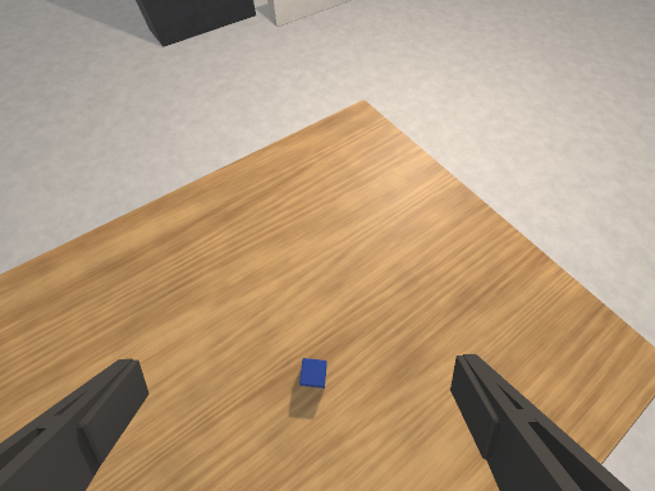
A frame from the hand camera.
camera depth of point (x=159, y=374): 11.6 in.
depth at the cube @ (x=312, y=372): 10.8 in.
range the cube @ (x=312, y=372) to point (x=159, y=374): 6.2 in.
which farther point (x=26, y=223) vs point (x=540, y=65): Point (x=540, y=65).
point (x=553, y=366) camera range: 11.8 in.
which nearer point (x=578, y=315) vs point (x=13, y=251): Point (x=578, y=315).
